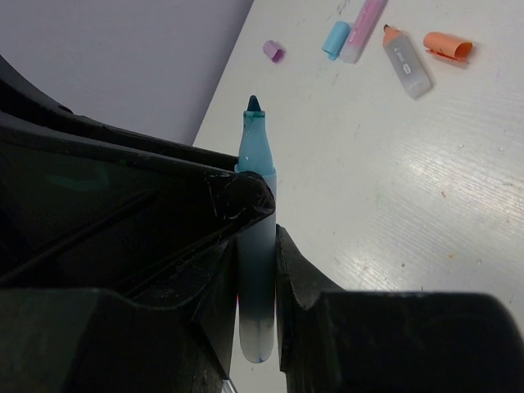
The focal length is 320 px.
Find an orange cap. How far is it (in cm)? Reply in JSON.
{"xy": [448, 47], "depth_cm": 29.5}
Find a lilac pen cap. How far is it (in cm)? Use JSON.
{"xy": [272, 48], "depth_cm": 50.7}
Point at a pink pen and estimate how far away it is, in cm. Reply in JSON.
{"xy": [355, 41], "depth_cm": 39.1}
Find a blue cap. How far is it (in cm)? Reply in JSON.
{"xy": [336, 40], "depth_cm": 41.2}
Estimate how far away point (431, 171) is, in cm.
30.4
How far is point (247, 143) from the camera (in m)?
0.107
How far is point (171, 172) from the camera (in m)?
0.090
